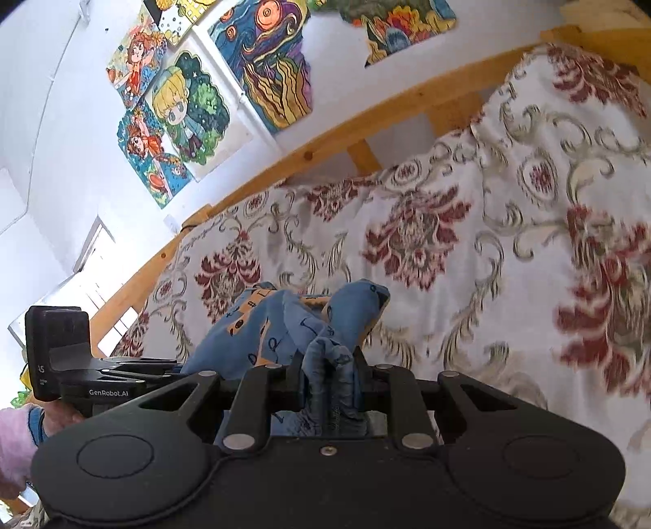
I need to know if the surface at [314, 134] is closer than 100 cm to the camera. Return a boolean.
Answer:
True
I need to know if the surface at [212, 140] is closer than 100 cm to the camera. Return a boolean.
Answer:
True
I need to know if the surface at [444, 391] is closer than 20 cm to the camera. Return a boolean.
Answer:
True
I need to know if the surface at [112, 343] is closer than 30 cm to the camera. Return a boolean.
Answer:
False
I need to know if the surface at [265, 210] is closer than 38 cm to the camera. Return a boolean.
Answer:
False
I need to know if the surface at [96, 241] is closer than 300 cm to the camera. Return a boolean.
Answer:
True
